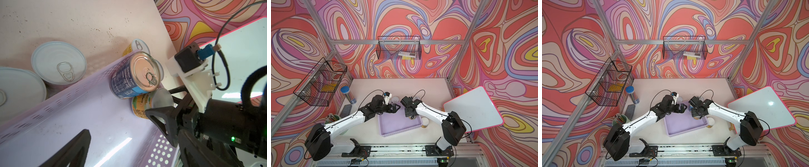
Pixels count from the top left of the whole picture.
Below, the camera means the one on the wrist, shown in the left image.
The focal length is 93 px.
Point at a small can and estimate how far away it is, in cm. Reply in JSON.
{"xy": [142, 106], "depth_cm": 23.1}
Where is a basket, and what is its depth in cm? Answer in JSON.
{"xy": [86, 115], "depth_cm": 21.0}
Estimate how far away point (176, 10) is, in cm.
58.1
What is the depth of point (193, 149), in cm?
7.5
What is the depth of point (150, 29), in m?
0.47
